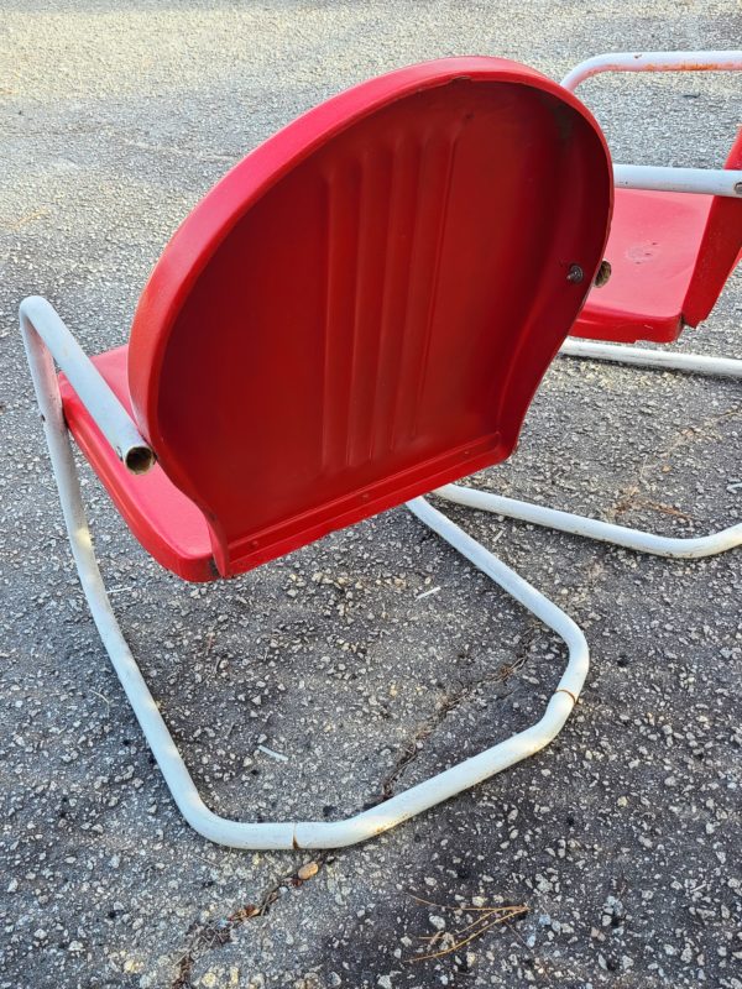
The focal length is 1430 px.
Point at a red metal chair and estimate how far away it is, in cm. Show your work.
Pixel: (336, 355)
Endpoints: (139, 720), (510, 64)
Apparent span = √((510 − 139)² + (720 − 64)²) = 754 px
Real span ≈ 77.5 cm
Distance = focal length × real span / apparent span = 1430 × 77.5 / 754 = 147.0 cm
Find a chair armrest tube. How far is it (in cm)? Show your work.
Pixel: (85, 382)
Endpoints: (25, 299), (149, 469)
Apparent span = √((149 − 25)² + (469 − 299)²) = 210 px
Real span ≈ 22.6 cm
Distance = focal length × real span / apparent span = 1430 × 22.6 / 210 = 153.9 cm
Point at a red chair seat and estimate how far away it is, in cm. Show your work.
Pixel: (146, 490)
Endpoints: (62, 376), (198, 579)
Apparent span = √((198 − 62)² + (579 − 376)²) = 244 px
Real span ≈ 28.7 cm
Distance = focal length × real span / apparent span = 1430 × 28.7 / 244 = 168.2 cm
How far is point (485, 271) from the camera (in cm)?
151.4
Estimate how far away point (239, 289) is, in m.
1.35
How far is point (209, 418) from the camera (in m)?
1.44
